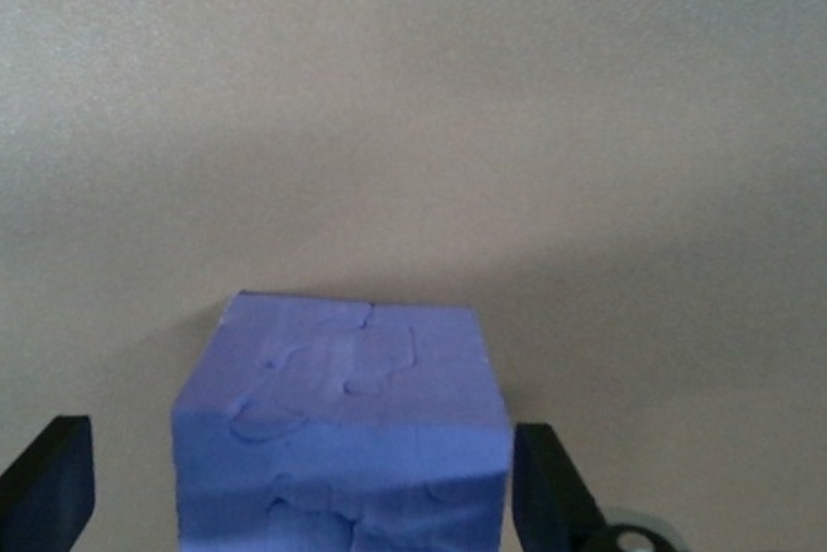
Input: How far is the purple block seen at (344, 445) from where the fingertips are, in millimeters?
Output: 41 millimeters
